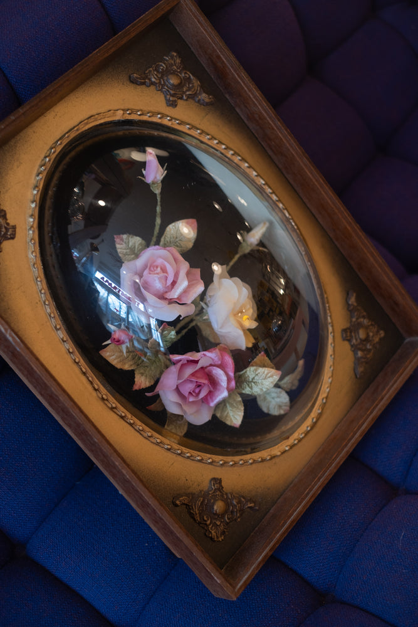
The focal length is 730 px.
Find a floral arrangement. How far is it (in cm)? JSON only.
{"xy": [185, 305], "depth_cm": 42.4}
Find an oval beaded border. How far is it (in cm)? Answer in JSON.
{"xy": [73, 350], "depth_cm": 40.4}
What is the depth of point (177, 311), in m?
0.421
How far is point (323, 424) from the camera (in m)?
0.482
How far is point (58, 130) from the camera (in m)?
0.424
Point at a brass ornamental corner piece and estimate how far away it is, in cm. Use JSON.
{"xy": [361, 335], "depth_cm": 51.1}
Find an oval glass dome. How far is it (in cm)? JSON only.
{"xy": [184, 288], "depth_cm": 42.3}
